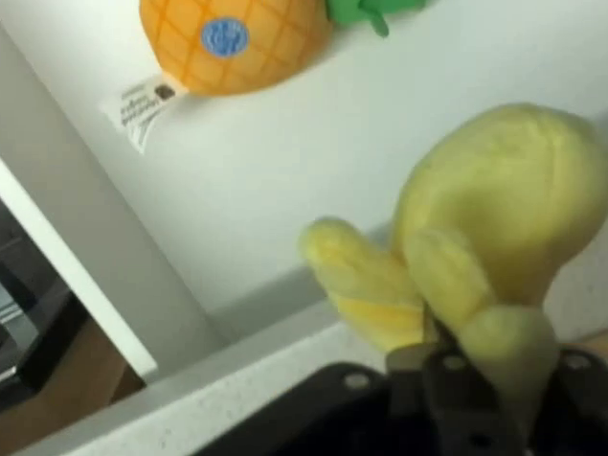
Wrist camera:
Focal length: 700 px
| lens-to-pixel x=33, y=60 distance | 432 mm |
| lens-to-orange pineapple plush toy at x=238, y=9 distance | 349 mm |
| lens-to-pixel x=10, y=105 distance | 391 mm |
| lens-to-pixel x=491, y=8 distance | 408 mm |
